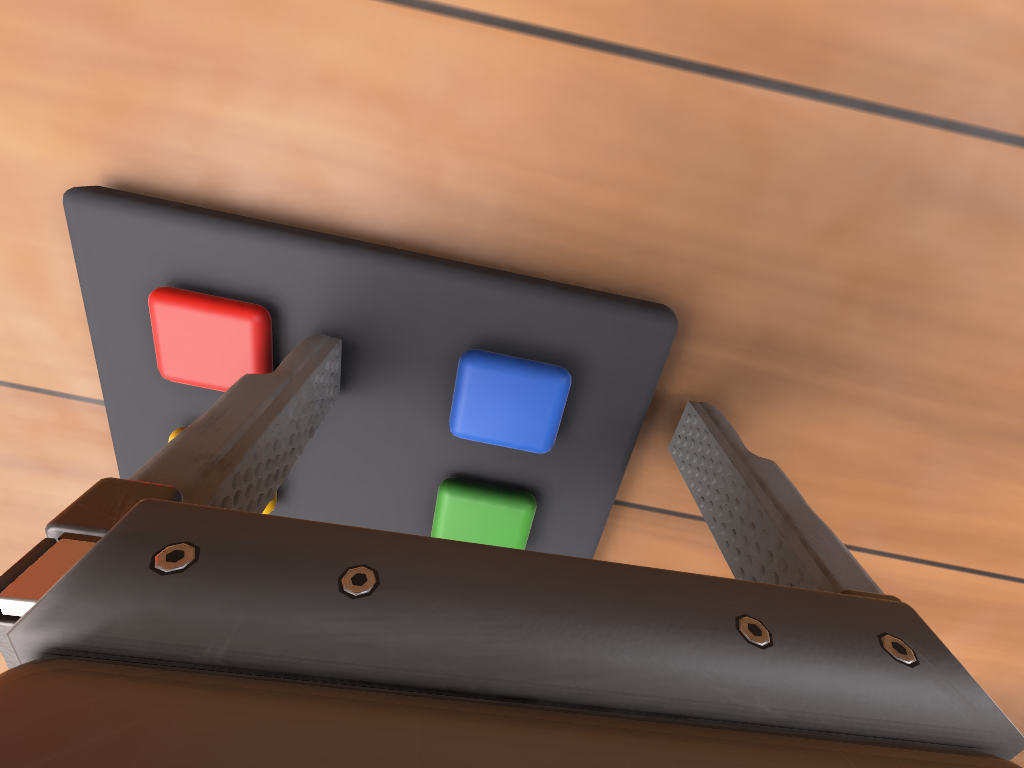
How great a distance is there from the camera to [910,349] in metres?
0.150

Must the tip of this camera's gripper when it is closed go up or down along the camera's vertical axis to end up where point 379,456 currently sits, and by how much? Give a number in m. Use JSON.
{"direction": "down", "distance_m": 0.021}

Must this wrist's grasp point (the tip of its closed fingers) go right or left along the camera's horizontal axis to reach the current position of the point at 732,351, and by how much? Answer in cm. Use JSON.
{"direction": "right", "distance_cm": 7.1}

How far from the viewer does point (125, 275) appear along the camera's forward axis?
138mm

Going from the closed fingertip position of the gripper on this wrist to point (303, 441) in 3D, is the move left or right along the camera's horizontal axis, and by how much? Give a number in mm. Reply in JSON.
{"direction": "left", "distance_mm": 55}

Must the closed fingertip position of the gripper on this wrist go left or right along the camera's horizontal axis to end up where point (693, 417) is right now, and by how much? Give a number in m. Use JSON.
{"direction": "right", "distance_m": 0.055}

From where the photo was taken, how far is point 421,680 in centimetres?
4.8

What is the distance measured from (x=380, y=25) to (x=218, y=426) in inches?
4.22

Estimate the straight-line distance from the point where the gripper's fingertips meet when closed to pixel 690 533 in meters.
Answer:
0.095

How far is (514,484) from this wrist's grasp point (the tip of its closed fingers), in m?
0.032

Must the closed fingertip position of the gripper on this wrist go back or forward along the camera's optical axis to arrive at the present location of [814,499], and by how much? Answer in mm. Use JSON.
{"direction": "forward", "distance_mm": 24}

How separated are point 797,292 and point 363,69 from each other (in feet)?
0.460

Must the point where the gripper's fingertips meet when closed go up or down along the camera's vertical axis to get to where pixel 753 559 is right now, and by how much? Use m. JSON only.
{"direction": "down", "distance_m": 0.036}

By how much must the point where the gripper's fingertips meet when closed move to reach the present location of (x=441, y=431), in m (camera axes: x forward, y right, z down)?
(0.003, -0.024, 0.011)

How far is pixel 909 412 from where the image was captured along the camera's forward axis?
160 mm

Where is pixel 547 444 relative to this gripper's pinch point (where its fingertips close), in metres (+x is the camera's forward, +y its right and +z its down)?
(-0.008, 0.010, 0.014)

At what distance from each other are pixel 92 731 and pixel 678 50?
0.159 m

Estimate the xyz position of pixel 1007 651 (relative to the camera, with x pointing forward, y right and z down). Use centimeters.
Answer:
(20.6, 21.7, 11.7)

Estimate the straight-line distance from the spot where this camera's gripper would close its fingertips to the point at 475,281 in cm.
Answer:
4.0

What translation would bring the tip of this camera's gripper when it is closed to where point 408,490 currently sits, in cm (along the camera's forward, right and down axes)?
(1.4, -3.8, 3.3)
